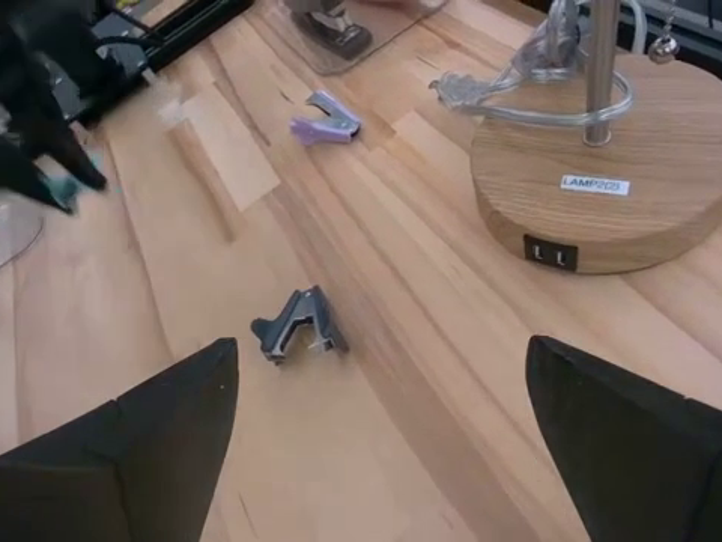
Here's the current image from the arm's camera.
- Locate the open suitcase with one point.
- No open suitcase in this image.
